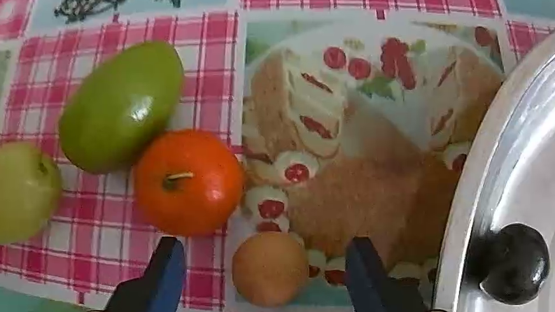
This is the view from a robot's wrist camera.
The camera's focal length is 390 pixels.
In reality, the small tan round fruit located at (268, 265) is 1.0 inches wide.
